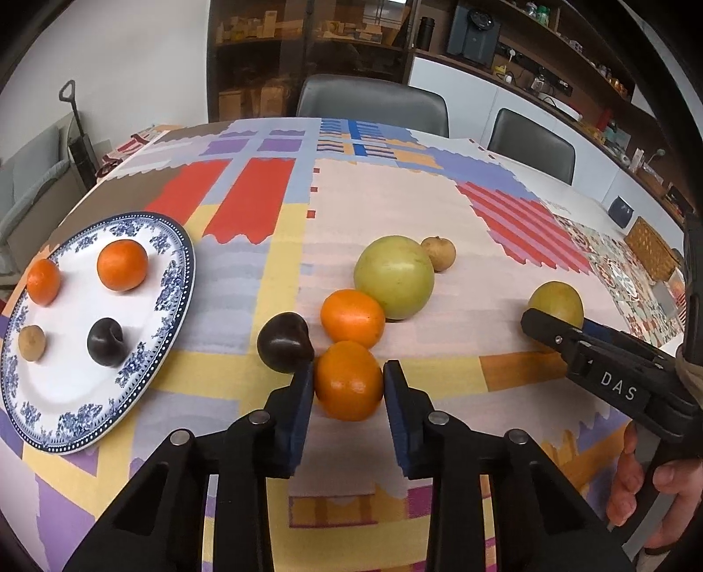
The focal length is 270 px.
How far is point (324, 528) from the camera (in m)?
0.087
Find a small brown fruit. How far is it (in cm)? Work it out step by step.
Pixel: (440, 251)
Endpoints: (433, 237), (449, 267)
Size in the image = √((449 − 433)² + (267 − 237)²) = 34 px
Actual size ≈ 2.5 cm
Depth = focal length × actual size ÷ size in the image = 270 × 2.5 ÷ 34 = 19.9 cm
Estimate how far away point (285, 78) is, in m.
0.887
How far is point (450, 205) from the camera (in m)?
0.279
